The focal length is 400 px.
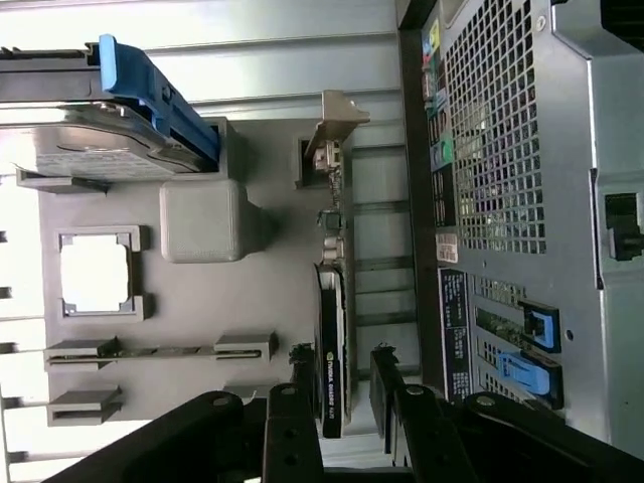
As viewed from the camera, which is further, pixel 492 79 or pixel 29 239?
pixel 29 239

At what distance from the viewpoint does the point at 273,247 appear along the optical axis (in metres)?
0.277

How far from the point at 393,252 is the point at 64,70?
215mm

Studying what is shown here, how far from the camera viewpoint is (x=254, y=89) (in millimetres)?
280

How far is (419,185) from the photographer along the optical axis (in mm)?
267

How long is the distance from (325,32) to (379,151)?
0.092m

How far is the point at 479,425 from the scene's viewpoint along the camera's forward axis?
0.097 m

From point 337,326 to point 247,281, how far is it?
98 mm

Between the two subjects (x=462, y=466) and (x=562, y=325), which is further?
(x=562, y=325)

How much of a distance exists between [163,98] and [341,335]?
0.135 metres

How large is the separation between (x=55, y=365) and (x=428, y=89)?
0.297 meters

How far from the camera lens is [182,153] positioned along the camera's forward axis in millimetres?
201

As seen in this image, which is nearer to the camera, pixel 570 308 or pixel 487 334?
pixel 570 308

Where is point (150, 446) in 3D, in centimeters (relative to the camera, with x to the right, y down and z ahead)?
(-3.5, 4.1, 8.1)

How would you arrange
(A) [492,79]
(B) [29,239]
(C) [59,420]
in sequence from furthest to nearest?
(B) [29,239]
(C) [59,420]
(A) [492,79]

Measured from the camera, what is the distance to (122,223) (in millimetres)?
274

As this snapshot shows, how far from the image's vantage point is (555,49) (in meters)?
0.126

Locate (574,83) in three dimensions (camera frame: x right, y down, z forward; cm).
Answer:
(7.7, -5.0, 11.9)

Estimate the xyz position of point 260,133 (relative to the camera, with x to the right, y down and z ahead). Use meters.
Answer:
(-0.042, -0.079, 0.275)

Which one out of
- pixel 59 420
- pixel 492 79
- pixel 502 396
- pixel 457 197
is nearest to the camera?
pixel 502 396

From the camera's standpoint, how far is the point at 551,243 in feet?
0.452

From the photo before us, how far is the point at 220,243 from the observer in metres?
0.136

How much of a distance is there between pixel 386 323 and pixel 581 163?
0.187 meters
